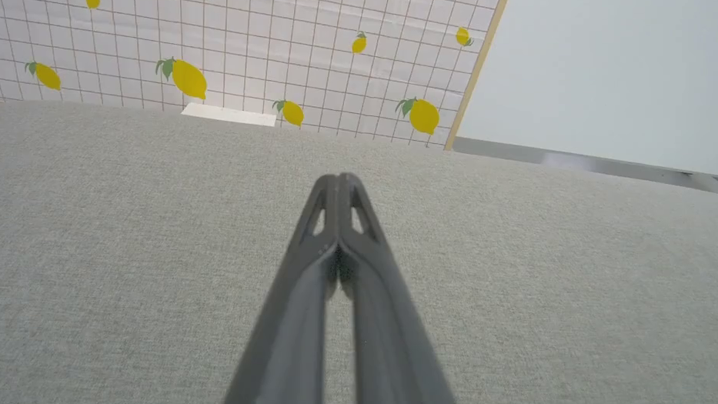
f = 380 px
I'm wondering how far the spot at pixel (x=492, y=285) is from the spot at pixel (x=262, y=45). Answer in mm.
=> About 741 millimeters.
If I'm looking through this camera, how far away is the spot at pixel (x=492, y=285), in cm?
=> About 28.5 centimeters.
